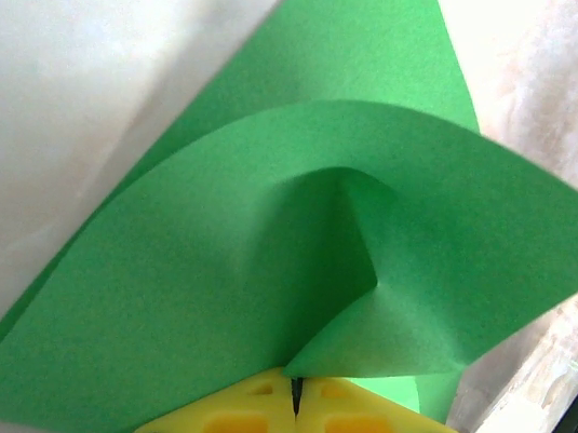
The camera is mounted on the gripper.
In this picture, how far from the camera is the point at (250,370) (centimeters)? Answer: 8.1
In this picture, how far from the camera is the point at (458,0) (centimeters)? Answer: 9.3
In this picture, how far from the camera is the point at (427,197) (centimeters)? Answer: 7.0
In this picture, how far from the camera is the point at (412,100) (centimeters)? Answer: 8.9
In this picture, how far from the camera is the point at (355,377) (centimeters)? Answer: 8.7
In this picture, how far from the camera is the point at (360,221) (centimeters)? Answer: 7.8
